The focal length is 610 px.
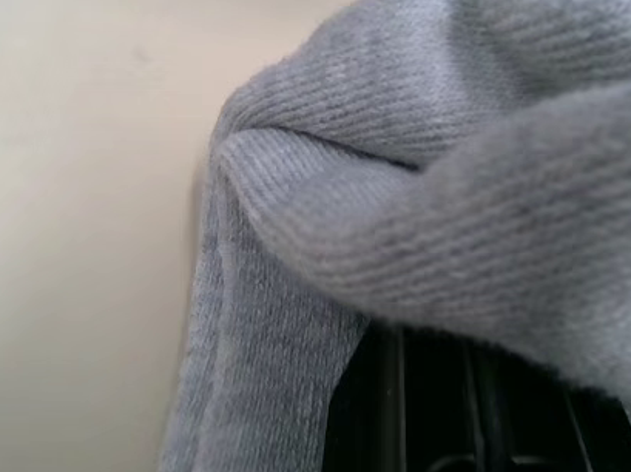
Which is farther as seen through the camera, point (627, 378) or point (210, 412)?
point (210, 412)

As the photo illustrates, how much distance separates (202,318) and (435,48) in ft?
0.164

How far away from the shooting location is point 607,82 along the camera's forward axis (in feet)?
0.198

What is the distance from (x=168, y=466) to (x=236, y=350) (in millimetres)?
19

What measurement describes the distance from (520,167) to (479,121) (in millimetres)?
18

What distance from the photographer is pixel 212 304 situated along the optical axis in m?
0.090

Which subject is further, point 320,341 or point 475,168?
point 320,341

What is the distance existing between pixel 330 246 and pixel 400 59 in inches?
0.99

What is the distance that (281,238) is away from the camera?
72 millimetres

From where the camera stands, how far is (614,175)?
4.7 cm

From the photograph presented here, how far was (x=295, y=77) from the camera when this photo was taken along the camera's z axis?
78mm

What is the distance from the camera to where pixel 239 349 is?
0.080 metres

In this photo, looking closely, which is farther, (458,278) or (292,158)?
(292,158)

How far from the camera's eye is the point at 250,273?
83 millimetres

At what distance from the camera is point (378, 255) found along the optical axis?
60 mm

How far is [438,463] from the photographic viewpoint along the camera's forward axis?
0.053m

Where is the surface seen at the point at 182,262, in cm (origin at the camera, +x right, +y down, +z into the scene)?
(-2.2, 0.4, 10.2)

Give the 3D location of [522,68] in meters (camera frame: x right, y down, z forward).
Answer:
(0.024, -0.020, 0.068)

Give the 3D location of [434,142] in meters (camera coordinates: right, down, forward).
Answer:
(0.014, -0.011, 0.069)
